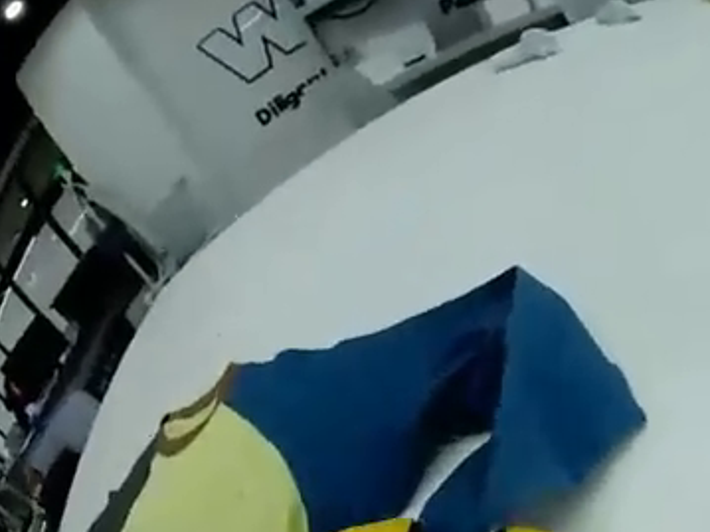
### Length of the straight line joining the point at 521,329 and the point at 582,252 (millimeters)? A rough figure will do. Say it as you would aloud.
One hundred two millimetres.

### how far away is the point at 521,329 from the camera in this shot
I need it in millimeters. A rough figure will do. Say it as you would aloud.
One hundred fifty-five millimetres.

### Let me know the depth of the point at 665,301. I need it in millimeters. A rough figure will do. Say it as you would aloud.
One hundred fifty-nine millimetres.

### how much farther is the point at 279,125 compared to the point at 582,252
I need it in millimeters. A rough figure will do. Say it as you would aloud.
Two thousand two hundred seventy-six millimetres.

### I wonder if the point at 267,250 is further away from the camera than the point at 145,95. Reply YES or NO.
NO.

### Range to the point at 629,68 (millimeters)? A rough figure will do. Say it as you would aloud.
Four hundred four millimetres.

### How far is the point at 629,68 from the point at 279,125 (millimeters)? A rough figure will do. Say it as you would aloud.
Two thousand three hundred thirty millimetres.

